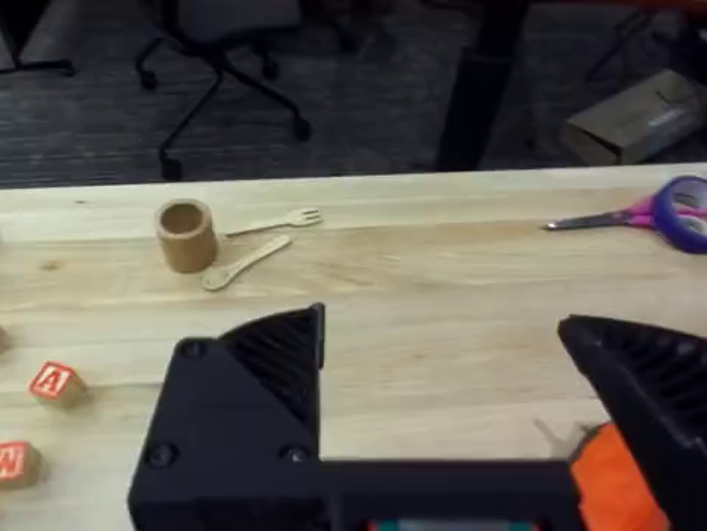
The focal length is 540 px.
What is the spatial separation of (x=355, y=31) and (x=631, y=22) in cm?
129.7

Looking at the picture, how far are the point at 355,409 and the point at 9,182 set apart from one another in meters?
1.869

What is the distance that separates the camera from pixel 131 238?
0.607 m

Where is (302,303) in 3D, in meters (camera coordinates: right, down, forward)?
(-0.054, 0.040, 0.566)

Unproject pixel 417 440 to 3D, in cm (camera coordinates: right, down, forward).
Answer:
(5.7, 15.7, 48.4)

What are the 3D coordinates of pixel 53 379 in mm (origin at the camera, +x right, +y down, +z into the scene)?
(-267, 102, 464)

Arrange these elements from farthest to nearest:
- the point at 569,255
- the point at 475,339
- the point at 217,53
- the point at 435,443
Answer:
the point at 217,53 > the point at 569,255 > the point at 475,339 > the point at 435,443

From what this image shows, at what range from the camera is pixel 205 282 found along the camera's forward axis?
0.571m

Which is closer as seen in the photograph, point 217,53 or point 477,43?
point 477,43

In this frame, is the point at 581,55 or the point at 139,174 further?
the point at 581,55

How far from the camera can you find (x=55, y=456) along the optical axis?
1.480 ft

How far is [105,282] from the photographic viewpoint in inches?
22.32

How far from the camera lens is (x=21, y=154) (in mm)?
1932

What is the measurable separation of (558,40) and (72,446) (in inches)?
103.87

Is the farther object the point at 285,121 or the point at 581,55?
the point at 581,55

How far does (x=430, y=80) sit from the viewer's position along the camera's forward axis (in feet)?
7.441

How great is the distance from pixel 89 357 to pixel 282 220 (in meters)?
0.255

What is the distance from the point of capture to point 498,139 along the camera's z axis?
2.044 meters

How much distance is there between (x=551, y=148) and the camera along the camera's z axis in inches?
79.86

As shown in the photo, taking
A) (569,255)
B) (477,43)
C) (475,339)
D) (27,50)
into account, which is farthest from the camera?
(27,50)

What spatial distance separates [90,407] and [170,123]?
1798 mm

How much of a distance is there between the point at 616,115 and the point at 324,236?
71.04 inches

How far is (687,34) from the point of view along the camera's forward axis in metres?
2.448
